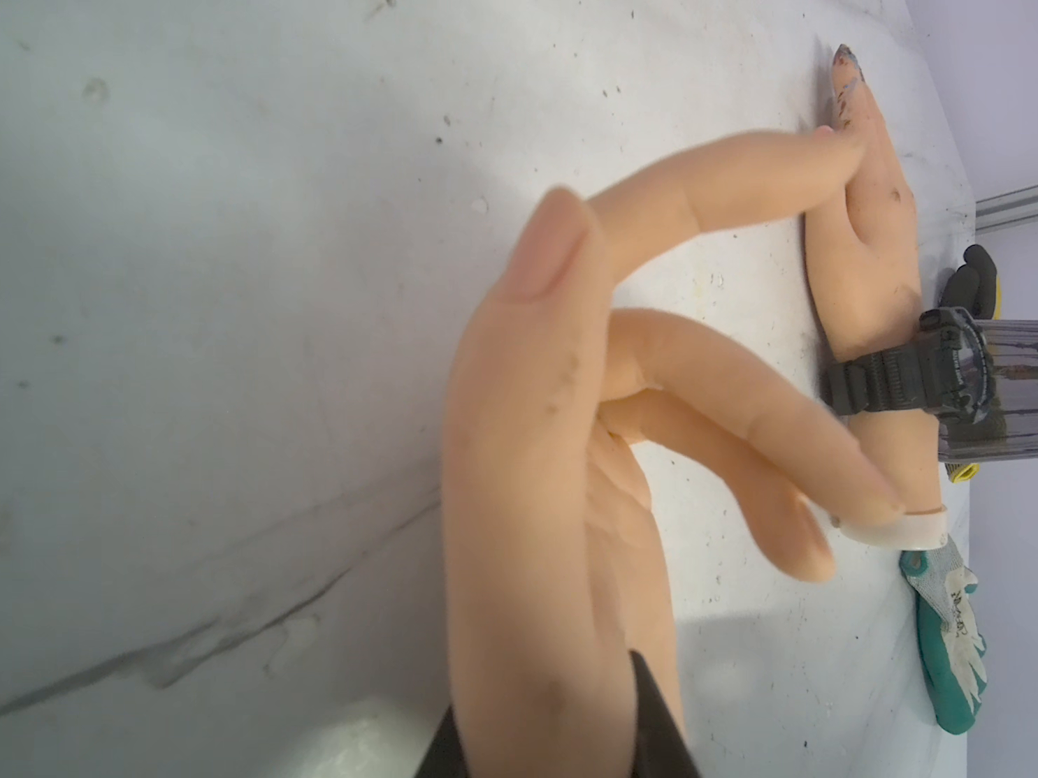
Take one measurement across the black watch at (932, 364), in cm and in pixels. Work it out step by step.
True size: about 6.8 cm
Edge pixels: (851, 360), (990, 367)
Size in the image = sqrt((990 - 851)^2 + (367 - 360)^2) = 139 px
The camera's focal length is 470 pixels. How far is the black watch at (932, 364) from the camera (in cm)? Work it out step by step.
Depth = focal length * true size / size in the image = 470 * 6.8 / 139 = 23.0 cm
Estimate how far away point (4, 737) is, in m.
0.07
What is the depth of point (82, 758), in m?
0.07
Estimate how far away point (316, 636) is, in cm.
9.2
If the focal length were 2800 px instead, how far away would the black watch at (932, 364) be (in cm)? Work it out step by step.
Depth = focal length * true size / size in the image = 2800 * 6.8 / 139 = 137.0 cm
